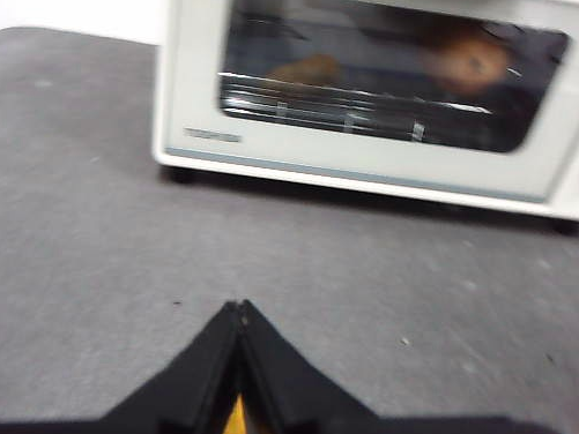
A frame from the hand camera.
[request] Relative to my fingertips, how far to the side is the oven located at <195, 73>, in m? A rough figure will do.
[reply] 0.03 meters to the left.
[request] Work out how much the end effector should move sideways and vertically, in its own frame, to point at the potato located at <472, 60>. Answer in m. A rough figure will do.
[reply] 0.15 meters to the right, 0.04 meters up.
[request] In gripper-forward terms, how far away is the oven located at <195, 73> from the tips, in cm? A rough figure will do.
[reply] 26 centimeters.
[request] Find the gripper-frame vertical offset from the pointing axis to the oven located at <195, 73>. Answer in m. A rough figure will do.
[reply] 0.03 meters up.
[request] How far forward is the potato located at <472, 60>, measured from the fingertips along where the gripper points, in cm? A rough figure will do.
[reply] 25 centimeters.
